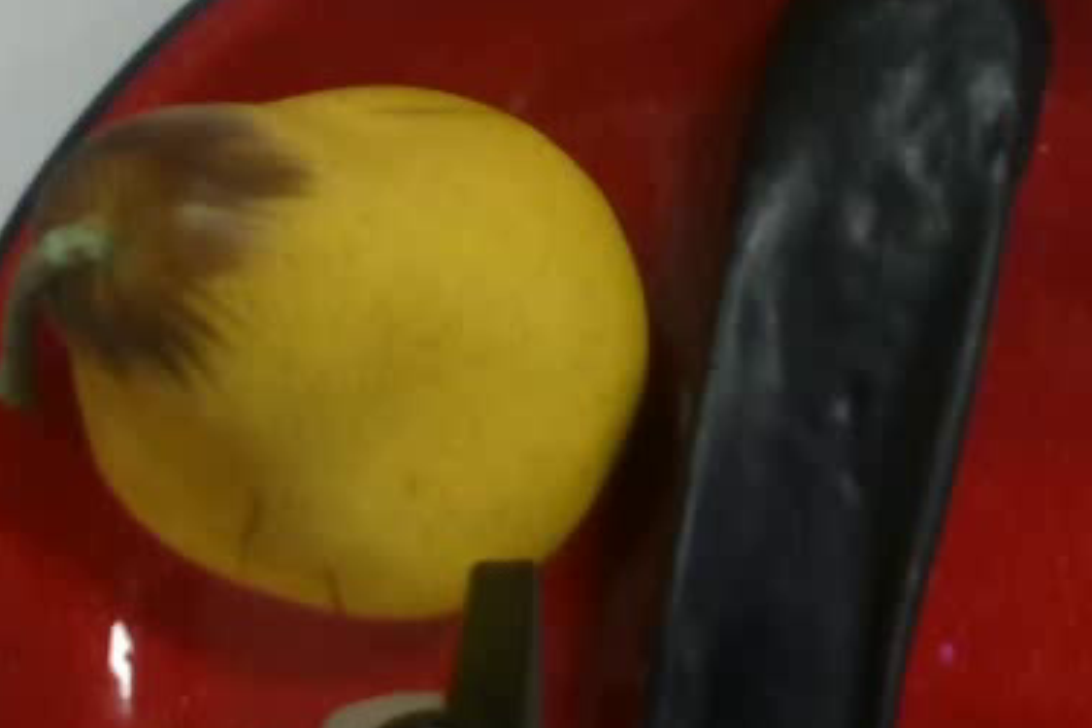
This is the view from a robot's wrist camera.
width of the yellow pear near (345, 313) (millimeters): 82
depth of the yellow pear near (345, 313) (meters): 0.21
